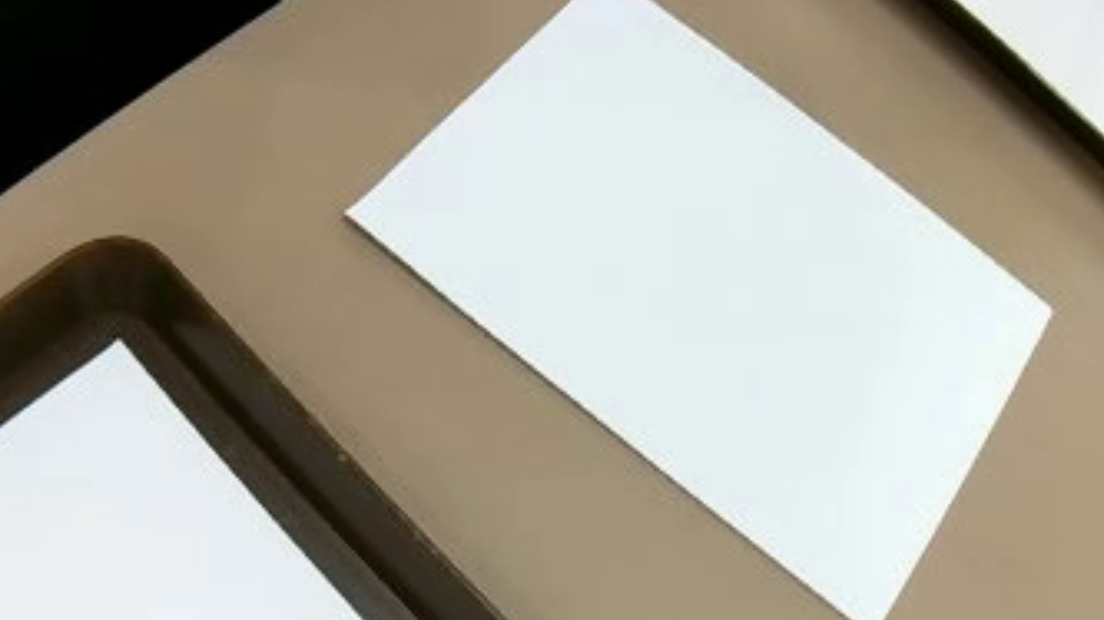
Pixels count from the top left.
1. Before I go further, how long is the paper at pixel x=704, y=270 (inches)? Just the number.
11.7
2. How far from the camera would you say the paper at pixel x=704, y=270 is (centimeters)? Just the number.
55.4
